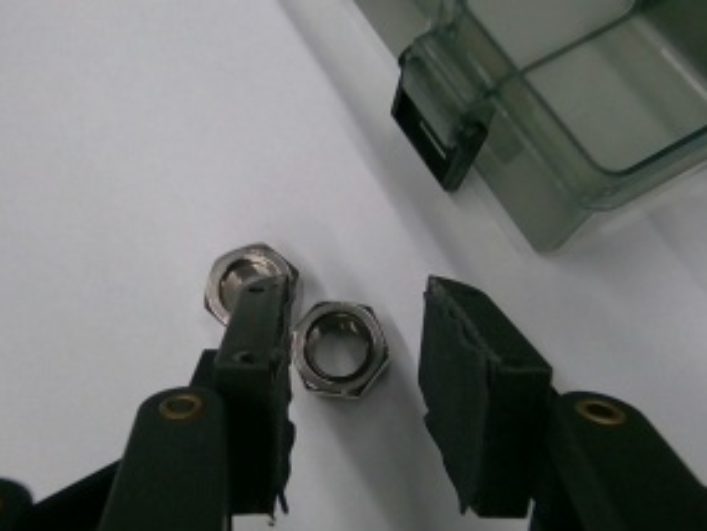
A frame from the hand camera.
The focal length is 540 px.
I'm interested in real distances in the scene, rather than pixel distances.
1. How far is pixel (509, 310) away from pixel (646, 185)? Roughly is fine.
4 cm
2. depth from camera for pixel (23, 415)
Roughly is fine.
13 cm
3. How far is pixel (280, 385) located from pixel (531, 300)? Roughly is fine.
8 cm
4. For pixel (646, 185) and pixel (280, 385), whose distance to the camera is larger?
Pixel (646, 185)
